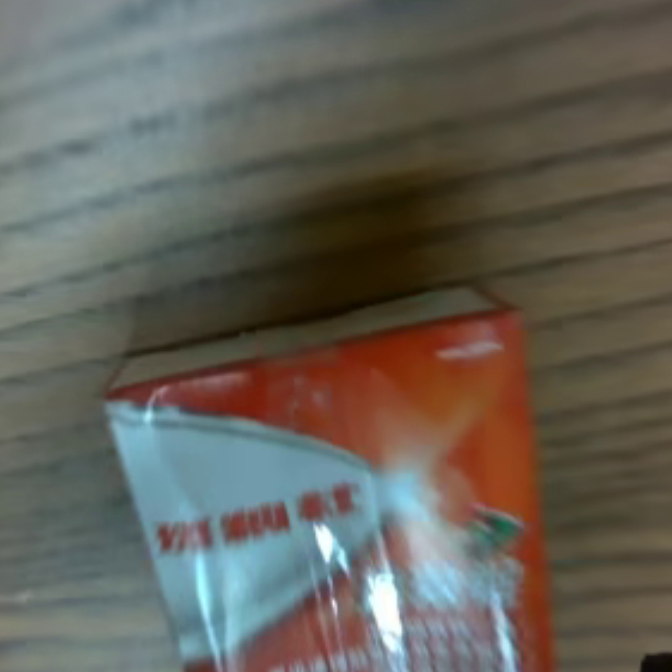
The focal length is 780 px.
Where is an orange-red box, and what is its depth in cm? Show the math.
Location: (321, 438)
Edge pixels: (154, 561), (539, 518)
Apparent size = √((539 - 154)² + (561 - 518)²) = 387 px
Real size ≈ 6.7 cm
Depth = focal length · real size / apparent size = 780 · 6.7 / 387 = 13.5 cm
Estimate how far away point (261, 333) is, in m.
0.151
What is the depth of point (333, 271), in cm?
15.0
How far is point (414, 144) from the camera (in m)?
0.141
